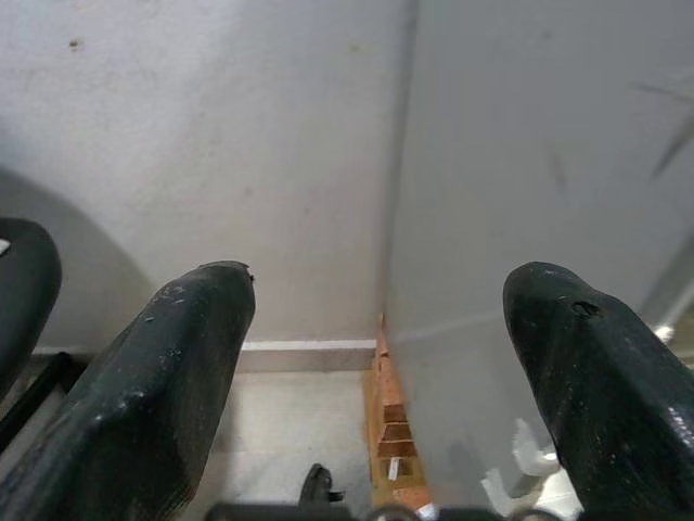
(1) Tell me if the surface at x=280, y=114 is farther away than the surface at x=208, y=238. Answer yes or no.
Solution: No.
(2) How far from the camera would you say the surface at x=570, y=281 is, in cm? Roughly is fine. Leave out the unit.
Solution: 9
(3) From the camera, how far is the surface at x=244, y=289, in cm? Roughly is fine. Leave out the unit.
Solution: 10
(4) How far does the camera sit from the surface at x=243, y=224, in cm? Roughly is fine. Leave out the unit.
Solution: 71
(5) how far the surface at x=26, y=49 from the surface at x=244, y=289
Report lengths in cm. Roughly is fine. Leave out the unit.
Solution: 62
